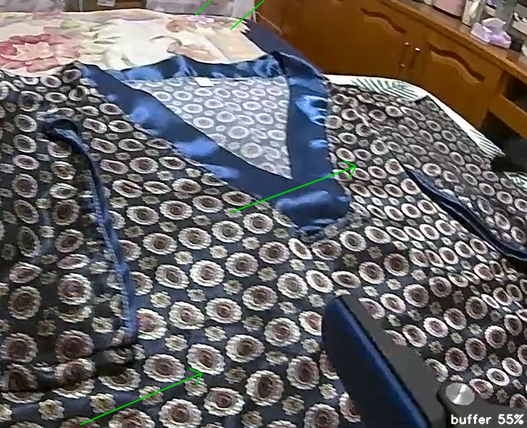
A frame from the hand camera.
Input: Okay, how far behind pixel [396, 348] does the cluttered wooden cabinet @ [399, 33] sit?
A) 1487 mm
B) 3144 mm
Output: A)
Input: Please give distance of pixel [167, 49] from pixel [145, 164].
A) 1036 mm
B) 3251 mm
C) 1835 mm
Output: A)
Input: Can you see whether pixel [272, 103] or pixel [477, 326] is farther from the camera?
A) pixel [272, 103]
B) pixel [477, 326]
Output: A)
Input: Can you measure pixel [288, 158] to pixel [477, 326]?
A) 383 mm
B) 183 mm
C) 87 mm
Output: B)
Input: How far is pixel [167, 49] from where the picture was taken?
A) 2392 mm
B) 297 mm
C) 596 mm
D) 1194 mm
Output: D)
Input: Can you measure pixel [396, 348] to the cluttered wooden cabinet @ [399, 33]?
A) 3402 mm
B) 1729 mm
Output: B)
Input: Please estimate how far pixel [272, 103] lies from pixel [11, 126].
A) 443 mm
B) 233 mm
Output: B)
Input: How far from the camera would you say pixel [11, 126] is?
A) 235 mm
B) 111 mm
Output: A)
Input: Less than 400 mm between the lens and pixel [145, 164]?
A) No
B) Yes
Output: B)
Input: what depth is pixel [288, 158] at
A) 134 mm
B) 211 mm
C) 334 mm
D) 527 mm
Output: C)
